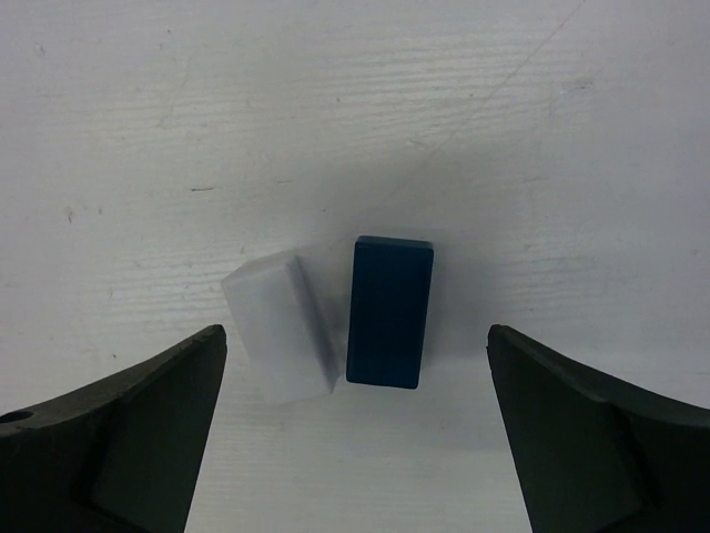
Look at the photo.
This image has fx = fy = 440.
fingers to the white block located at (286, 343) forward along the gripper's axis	0.3 inches
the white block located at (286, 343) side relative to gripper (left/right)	left
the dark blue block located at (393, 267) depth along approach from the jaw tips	0.9 inches
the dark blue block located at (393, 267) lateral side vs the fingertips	right
